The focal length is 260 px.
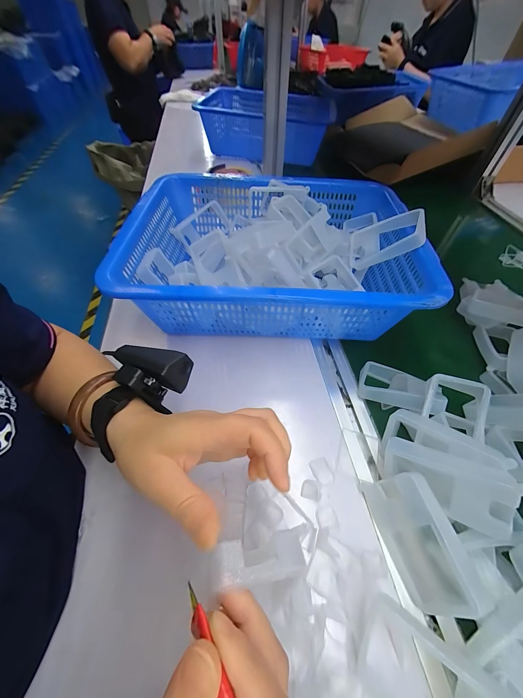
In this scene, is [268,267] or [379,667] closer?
[379,667]

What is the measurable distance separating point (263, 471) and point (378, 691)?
17.5 centimetres

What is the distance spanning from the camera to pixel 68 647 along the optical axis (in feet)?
0.653

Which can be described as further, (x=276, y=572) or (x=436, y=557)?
(x=436, y=557)

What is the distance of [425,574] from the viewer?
216mm

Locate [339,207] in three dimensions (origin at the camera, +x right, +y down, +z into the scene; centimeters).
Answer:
(14.0, -25.2, 46.7)

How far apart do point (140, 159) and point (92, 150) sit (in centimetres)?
47.8

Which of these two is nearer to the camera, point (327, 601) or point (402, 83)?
point (327, 601)

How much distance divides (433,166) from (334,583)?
89.5 cm

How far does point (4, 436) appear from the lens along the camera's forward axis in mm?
168

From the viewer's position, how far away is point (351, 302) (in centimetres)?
26.8

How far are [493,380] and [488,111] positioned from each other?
0.825 metres

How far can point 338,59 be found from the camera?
1778 mm

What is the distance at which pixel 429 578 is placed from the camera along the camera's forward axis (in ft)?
0.699

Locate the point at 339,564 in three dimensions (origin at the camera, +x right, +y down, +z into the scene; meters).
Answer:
(0.068, 0.187, 0.227)

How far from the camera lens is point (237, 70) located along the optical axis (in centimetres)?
152.5

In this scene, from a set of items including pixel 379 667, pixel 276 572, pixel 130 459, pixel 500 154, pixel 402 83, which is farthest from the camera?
pixel 402 83

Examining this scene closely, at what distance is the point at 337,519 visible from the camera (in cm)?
24.8

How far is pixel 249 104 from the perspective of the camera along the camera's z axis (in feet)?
3.031

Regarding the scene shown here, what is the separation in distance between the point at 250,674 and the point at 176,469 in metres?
0.092

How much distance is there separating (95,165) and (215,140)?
99.3cm

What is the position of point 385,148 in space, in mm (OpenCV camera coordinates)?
(408, -658, 858)

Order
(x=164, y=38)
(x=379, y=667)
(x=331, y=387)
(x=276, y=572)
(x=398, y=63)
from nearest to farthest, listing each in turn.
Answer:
(x=276, y=572) < (x=379, y=667) < (x=331, y=387) < (x=398, y=63) < (x=164, y=38)
